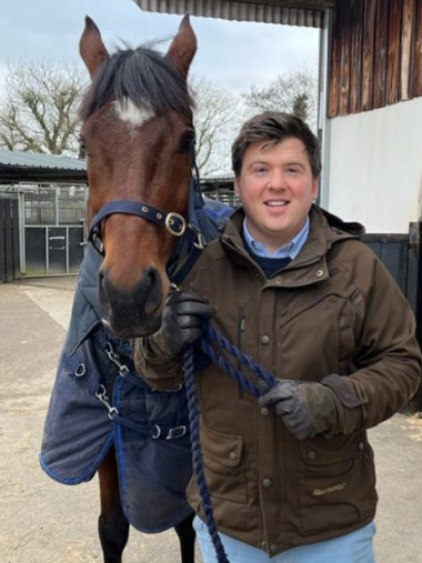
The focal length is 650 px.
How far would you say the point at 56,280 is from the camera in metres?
15.0

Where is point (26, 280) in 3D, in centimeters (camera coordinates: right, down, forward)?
(-416, -2, 1476)

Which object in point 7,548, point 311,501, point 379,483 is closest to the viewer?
point 311,501

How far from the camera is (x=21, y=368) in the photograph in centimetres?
637

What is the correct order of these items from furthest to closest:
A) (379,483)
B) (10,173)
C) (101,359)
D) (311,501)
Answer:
(10,173) → (379,483) → (101,359) → (311,501)

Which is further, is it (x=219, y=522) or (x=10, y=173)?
(x=10, y=173)

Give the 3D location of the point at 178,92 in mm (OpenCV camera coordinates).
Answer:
(-79, -456, 1589)

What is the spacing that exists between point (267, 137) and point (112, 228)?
1.31ft

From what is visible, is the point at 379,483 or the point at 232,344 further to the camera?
the point at 379,483

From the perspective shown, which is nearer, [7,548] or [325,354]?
[325,354]

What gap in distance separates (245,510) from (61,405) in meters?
0.87

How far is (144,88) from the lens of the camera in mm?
1539

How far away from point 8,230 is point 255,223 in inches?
541

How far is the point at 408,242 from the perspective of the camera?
4.69 meters

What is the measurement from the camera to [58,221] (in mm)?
15597

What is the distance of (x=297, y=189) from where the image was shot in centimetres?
146

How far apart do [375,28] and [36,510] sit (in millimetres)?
4256

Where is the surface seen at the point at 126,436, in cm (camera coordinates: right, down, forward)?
(-26, 49, 204)

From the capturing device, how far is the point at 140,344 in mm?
1535

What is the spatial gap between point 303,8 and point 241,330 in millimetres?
4949

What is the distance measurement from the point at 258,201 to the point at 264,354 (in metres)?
0.35

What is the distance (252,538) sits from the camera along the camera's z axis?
4.74 ft

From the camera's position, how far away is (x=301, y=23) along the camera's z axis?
19.9 feet
